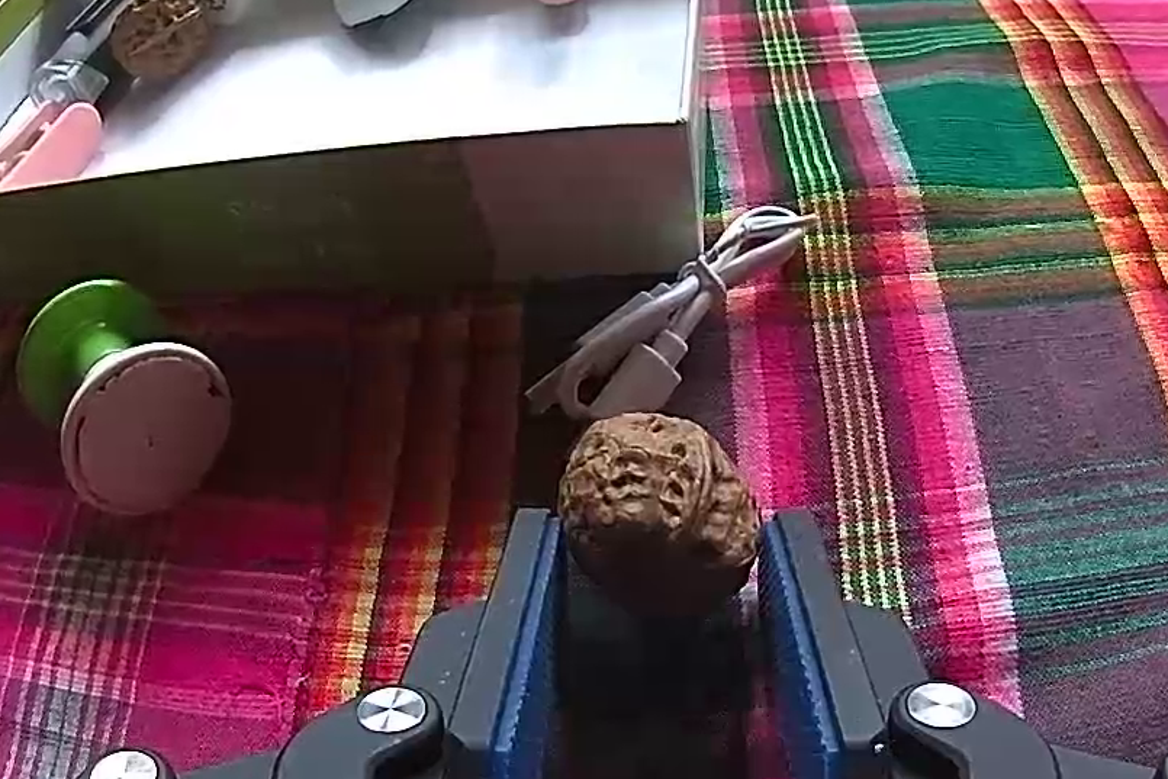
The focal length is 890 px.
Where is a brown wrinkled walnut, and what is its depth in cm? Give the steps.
Location: (655, 496)
Endpoints: (559, 503), (757, 528)
Span in pixels = √((757 − 559)² + (528 − 503)²) = 200 px
Actual span ≈ 2.7 cm
Distance from the camera = focal length × actual span / span in pixels = 890 × 2.7 / 200 = 12.0 cm
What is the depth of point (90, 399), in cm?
12.2
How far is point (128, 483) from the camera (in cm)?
13.3
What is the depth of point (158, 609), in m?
0.132
